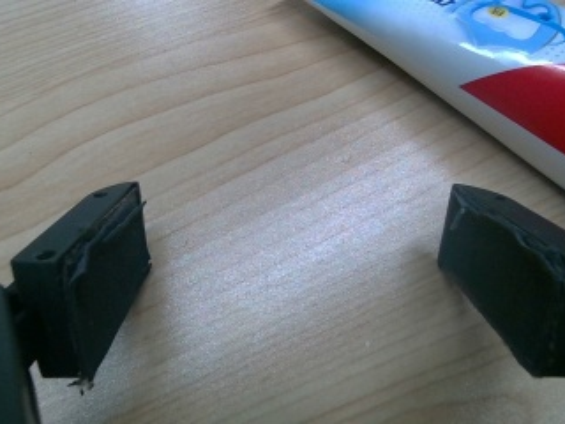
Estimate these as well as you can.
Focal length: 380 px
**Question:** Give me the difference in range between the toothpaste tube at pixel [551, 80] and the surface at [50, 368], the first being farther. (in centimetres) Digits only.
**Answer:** 3.9

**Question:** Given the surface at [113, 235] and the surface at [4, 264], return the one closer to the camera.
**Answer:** surface at [113, 235]

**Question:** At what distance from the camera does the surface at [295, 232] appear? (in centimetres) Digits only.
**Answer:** 10.8

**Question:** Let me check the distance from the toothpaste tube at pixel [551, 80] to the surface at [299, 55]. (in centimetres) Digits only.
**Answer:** 7.6

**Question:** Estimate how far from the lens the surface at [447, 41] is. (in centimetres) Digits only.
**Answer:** 11.1

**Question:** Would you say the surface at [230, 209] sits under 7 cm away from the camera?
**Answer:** Nope.

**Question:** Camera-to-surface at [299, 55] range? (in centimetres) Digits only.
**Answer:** 13.6

